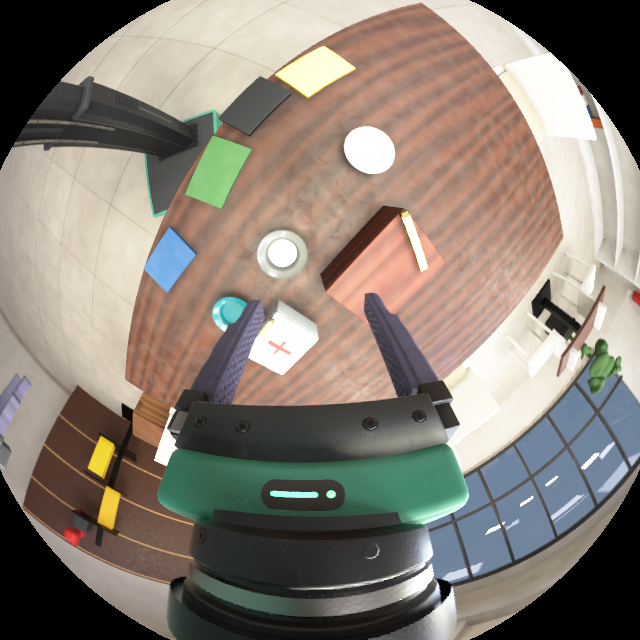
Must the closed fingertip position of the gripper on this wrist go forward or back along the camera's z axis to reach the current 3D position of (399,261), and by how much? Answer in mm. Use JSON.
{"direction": "forward", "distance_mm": 179}

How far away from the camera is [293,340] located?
0.454m

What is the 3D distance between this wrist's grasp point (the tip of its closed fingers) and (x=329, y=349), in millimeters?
400

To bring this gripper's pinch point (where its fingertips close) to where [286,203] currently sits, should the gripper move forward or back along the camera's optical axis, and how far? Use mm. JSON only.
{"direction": "forward", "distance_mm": 192}

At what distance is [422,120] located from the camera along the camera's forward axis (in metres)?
0.270

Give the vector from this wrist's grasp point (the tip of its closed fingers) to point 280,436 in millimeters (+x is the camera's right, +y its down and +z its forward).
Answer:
(-5, 44, -116)

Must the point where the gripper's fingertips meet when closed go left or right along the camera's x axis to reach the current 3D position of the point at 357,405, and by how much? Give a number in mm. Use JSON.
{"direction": "right", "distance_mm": 17}

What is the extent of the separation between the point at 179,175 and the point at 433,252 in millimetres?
1025

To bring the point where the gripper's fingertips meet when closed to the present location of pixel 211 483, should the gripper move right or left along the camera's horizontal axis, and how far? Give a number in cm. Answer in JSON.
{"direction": "left", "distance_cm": 2.2}

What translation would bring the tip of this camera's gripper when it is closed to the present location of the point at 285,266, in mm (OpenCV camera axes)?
(-65, -98, 254)

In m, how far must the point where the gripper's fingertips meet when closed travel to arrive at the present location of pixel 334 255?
0.288

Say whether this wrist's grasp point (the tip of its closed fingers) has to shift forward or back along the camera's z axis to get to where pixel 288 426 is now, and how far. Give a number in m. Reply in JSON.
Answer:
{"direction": "back", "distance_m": 0.113}

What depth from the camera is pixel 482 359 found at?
1910 millimetres

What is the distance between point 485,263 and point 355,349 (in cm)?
45.7

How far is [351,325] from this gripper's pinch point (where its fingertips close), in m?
0.366

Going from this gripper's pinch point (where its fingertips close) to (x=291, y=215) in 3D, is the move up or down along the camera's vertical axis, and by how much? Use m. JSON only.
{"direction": "up", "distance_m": 0.189}

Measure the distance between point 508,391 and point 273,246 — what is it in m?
4.378

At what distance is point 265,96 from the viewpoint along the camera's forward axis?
22.4 cm

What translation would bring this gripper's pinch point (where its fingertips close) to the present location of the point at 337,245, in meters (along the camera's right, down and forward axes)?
(0.041, -0.140, 0.247)

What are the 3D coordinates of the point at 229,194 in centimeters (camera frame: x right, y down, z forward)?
(-17.4, -24.1, 33.4)
